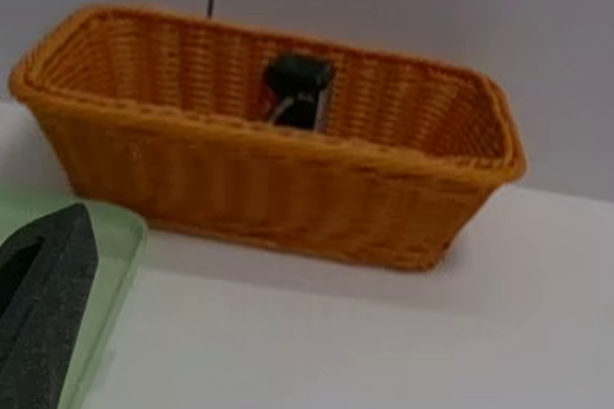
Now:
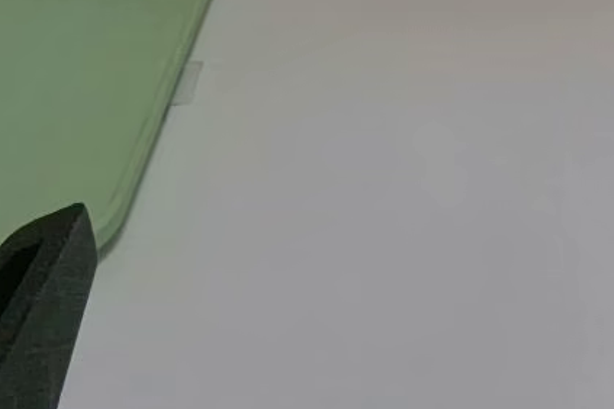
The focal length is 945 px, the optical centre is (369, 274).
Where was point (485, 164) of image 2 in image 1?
out of view
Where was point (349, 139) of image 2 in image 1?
out of view
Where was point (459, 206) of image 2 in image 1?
out of view
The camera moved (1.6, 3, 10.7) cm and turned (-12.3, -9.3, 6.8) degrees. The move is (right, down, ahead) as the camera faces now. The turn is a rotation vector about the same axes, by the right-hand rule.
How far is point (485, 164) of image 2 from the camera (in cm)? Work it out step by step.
Same point in image 1: out of view, so can't triangulate
Estimated depth: about 30.9 cm
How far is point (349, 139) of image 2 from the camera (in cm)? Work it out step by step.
Same point in image 1: out of view, so can't triangulate
Estimated depth: about 31.9 cm
